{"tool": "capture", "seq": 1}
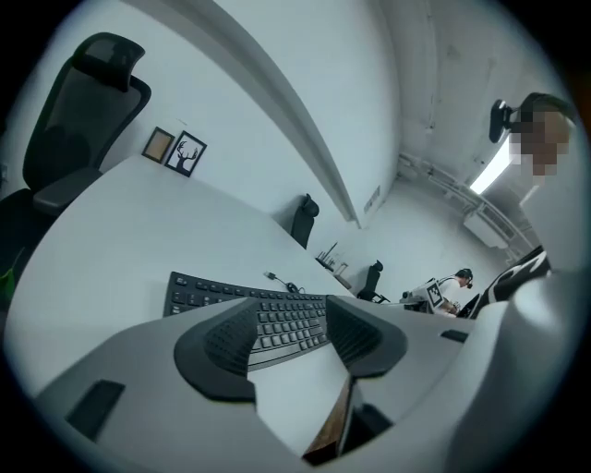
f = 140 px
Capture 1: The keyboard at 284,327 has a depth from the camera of 0.2 meters.
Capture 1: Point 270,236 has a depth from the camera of 0.7 meters.
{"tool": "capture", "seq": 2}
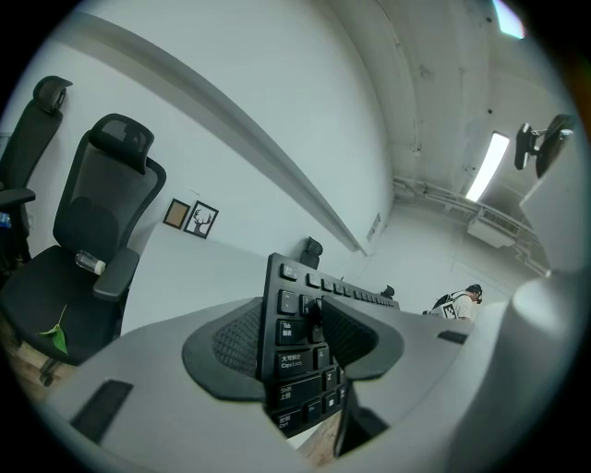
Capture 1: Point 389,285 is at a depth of 2.2 meters.
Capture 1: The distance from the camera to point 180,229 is 0.3 meters.
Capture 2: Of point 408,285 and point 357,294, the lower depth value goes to point 357,294.
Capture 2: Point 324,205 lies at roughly 1.3 meters from the camera.
